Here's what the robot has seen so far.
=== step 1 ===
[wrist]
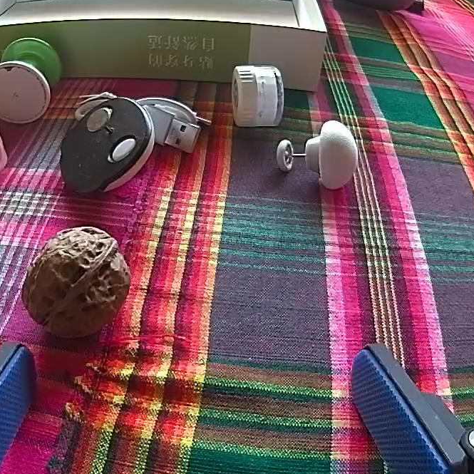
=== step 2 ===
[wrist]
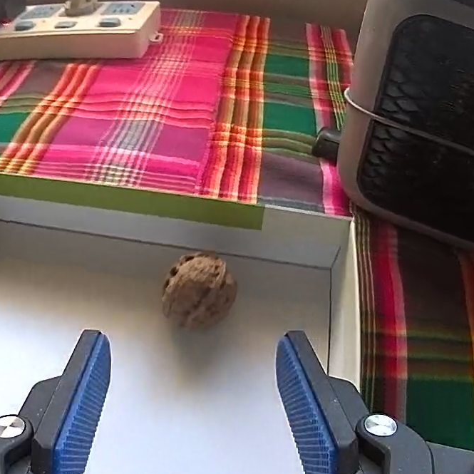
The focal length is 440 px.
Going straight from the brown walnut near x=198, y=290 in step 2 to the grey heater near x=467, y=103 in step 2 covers 0.134 metres.
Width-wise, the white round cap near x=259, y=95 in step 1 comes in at 0.022 metres.
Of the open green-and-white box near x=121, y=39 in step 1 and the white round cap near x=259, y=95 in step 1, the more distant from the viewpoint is the open green-and-white box.
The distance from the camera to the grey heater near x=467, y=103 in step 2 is 0.149 metres.
